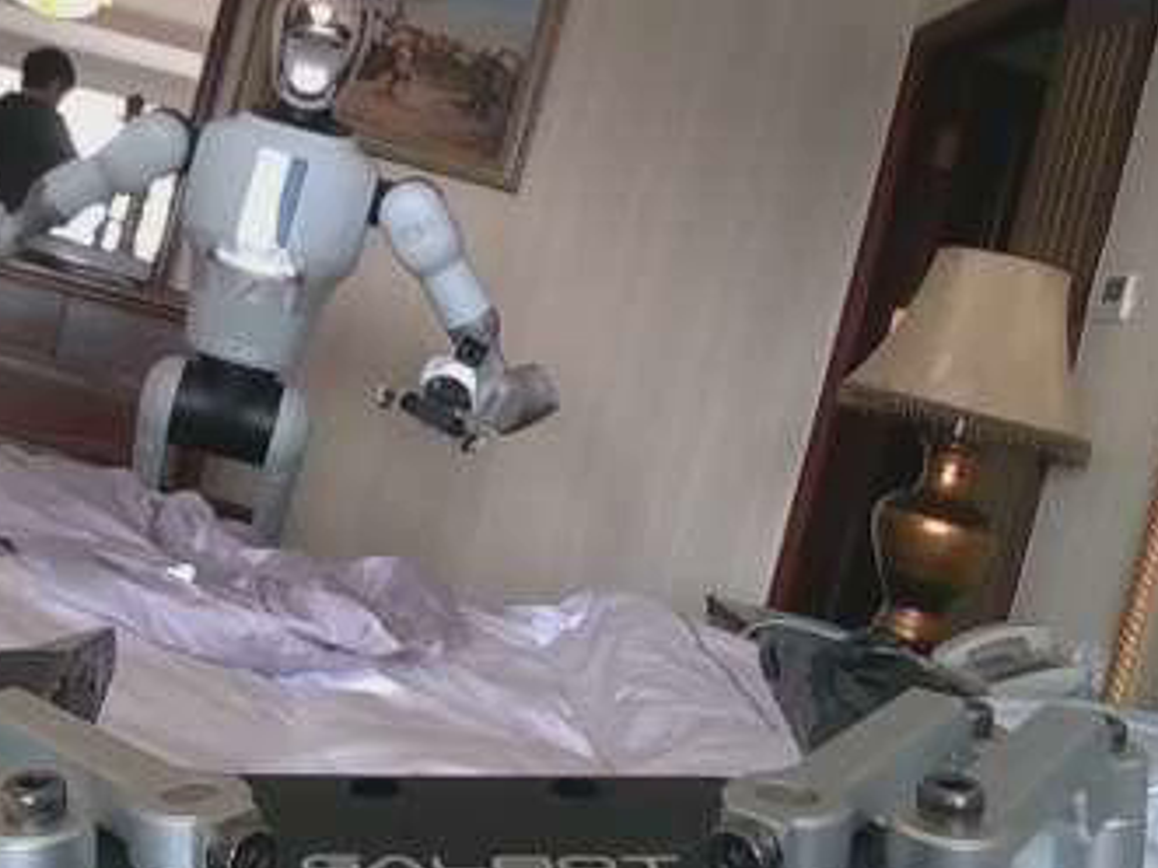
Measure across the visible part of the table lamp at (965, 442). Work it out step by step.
Actual size: about 59.2 cm
Opposite edges: (945, 249), (980, 580)
Apparent size = sqrt((980 - 945)^2 + (580 - 249)^2) = 333 px
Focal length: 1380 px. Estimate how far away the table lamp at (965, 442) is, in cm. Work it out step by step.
Distance = focal length * actual size / apparent size = 1380 * 59.2 / 333 = 245.3 cm
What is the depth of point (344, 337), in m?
3.714
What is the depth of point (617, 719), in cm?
119.5
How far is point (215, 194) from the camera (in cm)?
208.1
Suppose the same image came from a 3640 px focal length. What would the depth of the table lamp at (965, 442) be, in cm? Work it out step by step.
Distance = focal length * actual size / apparent size = 3640 * 59.2 / 333 = 647.1 cm
